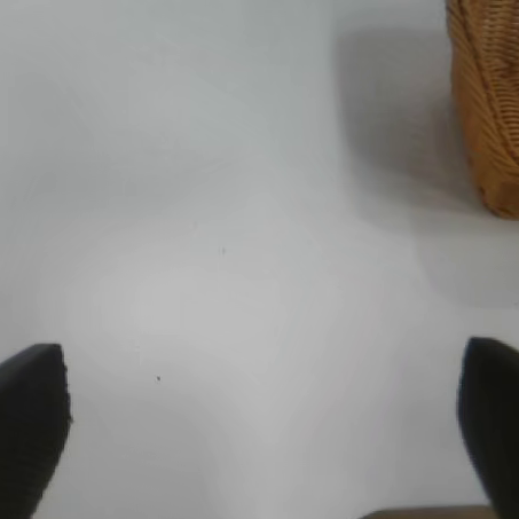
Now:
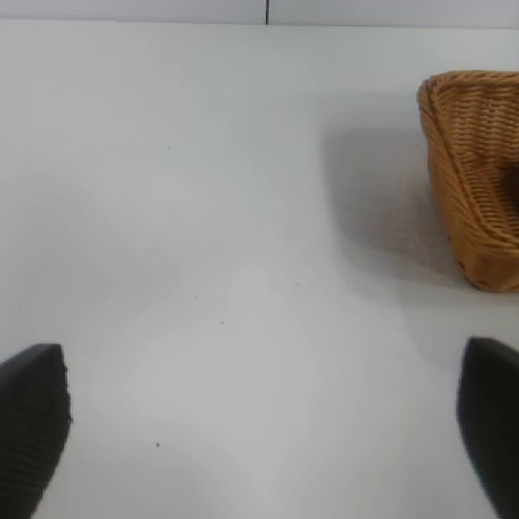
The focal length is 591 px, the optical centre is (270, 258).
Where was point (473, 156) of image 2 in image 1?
[502, 64]
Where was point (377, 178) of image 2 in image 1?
[393, 88]
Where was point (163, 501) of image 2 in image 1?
[163, 436]
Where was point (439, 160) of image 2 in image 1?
[465, 72]
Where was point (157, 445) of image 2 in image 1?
[156, 379]
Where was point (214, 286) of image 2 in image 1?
[214, 211]
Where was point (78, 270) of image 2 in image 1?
[68, 192]
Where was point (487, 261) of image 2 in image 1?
[511, 189]
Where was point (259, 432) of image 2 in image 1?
[261, 367]
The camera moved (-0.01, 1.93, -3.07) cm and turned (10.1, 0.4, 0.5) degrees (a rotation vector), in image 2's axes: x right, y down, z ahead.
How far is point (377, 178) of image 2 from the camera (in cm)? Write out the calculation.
Same point in image 1: (393, 88)
Lens distortion: small
Without the rotation = (393, 88) rotated by (-10.1, -0.4, -0.5) degrees = (384, 196)
Shift in y = 196 - 178 = 18 px
Pixels from centre = 196 - 258 = -62 px
Depth = (focal length * move down - pixels from centre * move ahead) / shift = (591 * 1.93 - (-62) * (-3.07)) / 18 = (1140.63 - 190.34) / 18 = 950.29 / 18 = 52.8 cm
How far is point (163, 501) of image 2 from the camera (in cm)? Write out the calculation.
Same point in image 1: (163, 436)
Lens distortion: small
Without the rotation = (163, 436) rotated by (-10.1, -0.4, -0.5) degrees = (153, 559)
Shift in y = 559 - 501 = 58 px
Pixels from centre = 559 - 258 = 301 px
Depth = (focal length * move down - pixels from centre * move ahead) / shift = (591 * 1.93 - 301 * (-3.07)) / 58 = (1140.63 - (-924.07)) / 58 = 2064.7 / 58 = 35.6 cm
